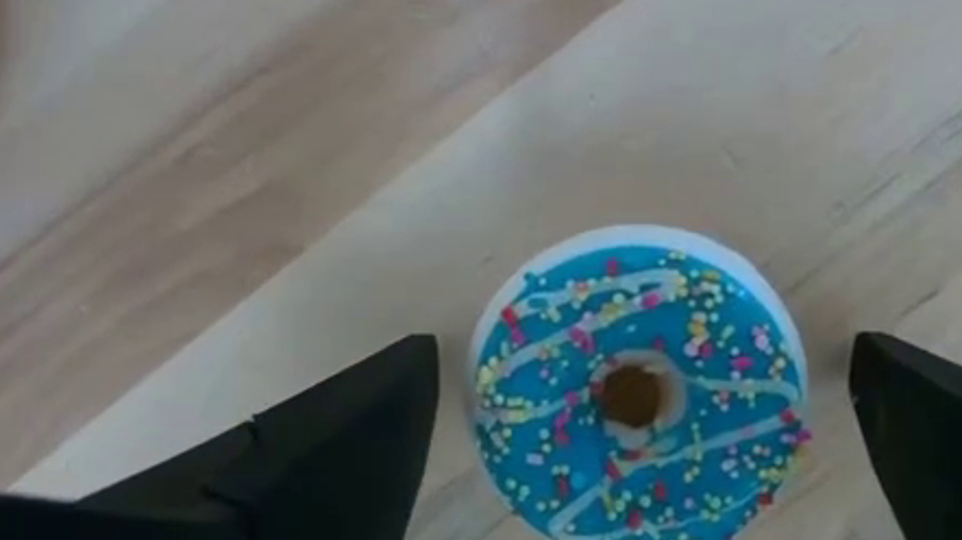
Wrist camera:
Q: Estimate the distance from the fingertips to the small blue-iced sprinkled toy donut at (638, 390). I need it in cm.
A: It's 0.7 centimetres.
